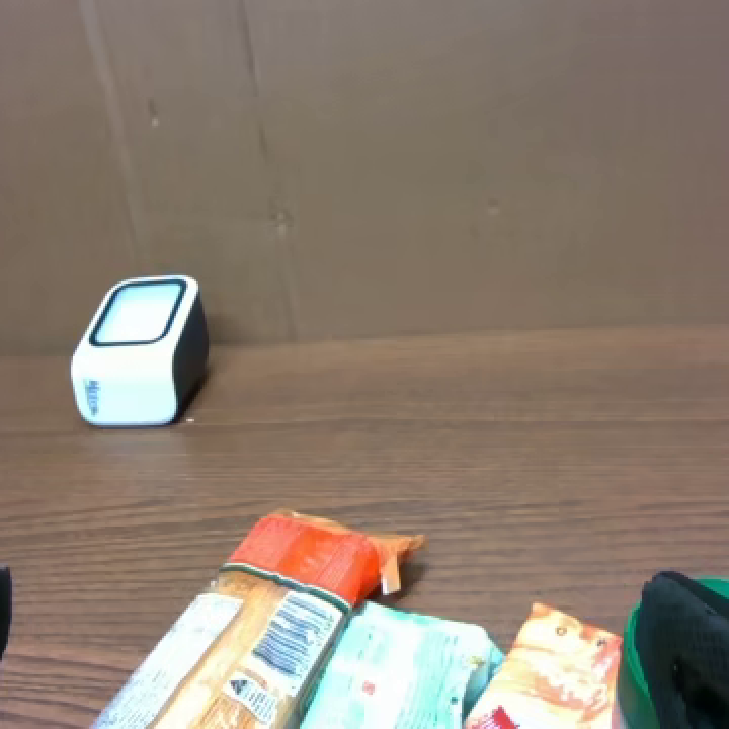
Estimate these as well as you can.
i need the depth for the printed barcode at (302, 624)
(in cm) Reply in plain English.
The printed barcode at (302, 624) sits 28.7 cm from the camera.

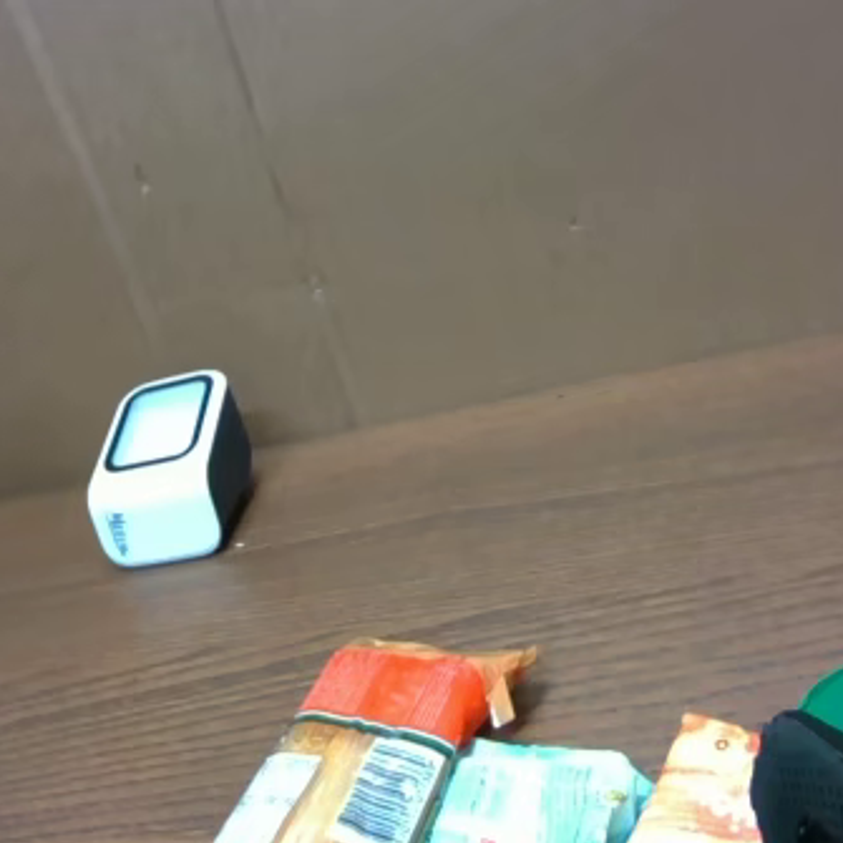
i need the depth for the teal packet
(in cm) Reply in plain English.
The teal packet sits 27.0 cm from the camera.

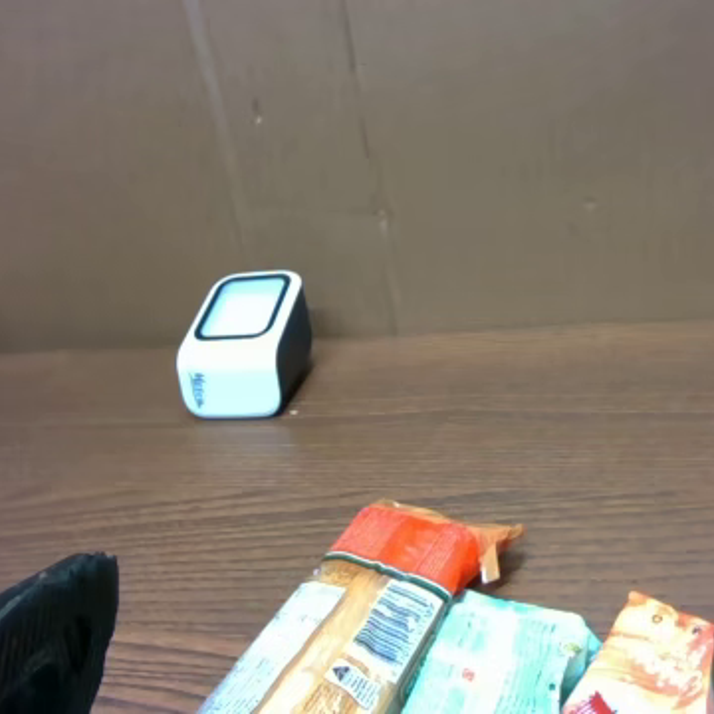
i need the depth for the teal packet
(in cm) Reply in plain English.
The teal packet sits 27.1 cm from the camera.

